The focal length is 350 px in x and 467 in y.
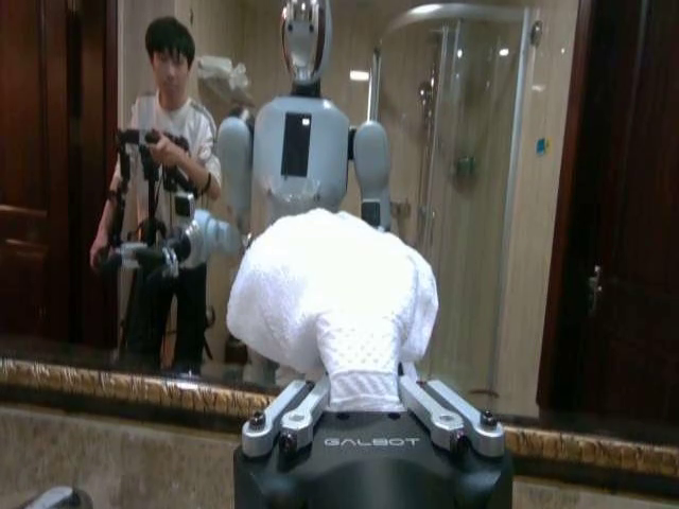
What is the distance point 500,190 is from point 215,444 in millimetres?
2057

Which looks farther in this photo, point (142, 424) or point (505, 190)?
point (505, 190)

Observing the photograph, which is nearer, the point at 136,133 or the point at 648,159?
the point at 648,159

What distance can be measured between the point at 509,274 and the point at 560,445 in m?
1.68

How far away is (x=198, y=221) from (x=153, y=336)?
922mm

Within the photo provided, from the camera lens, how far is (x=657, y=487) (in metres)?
0.34

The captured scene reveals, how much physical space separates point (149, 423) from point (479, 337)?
2128mm

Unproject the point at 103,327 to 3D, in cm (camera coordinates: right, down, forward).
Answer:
(-127.6, 28.8, 178.1)

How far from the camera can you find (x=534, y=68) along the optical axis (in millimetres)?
1811

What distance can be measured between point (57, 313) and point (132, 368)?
71.26 inches

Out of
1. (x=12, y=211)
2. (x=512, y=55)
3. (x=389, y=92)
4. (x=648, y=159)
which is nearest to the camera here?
(x=648, y=159)

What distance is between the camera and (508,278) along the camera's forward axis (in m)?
1.90

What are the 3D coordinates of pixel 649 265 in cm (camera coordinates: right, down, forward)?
(95.6, 2.9, 109.5)

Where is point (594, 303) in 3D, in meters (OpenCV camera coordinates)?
(0.934, 0.142, 1.302)

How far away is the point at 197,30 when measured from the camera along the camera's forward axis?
2.03m

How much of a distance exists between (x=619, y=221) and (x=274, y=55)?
241.6 centimetres

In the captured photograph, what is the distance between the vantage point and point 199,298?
1617mm

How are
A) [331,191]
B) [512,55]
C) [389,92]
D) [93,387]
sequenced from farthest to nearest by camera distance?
[389,92] → [512,55] → [331,191] → [93,387]

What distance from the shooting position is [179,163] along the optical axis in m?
1.35

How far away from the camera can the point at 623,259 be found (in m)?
1.20

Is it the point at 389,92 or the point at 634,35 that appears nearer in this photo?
the point at 634,35

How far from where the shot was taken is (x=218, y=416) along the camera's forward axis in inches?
14.70

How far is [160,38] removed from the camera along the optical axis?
1.44m
